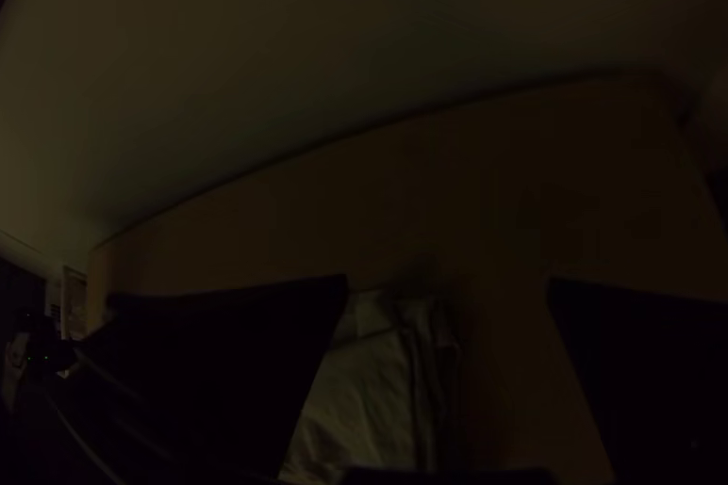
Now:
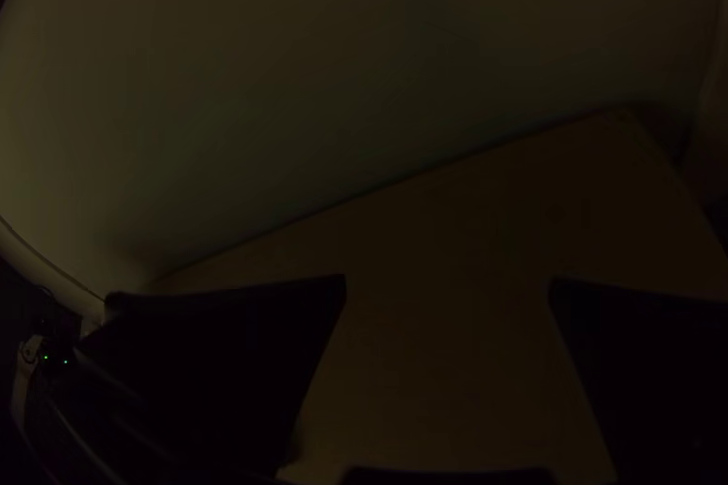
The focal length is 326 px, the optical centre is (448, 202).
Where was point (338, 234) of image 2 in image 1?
[288, 193]
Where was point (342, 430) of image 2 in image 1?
[299, 432]
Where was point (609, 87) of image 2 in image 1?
[626, 44]
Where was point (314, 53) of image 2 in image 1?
out of view
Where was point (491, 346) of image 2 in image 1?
[471, 350]
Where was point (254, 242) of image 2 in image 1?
[197, 198]
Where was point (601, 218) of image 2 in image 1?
[611, 203]
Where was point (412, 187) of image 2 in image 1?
[380, 139]
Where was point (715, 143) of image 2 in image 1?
[715, 123]
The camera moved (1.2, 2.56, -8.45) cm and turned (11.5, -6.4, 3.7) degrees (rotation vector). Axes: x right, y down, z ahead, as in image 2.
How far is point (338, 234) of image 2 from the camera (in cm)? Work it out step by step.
Match in image 1: (288, 193)
Lens distortion: too large to triangulate
Depth by eye: about 44.2 cm
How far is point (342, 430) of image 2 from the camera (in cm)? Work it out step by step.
Match in image 1: (299, 432)
Lens distortion: too large to triangulate
Depth by eye: about 28.6 cm
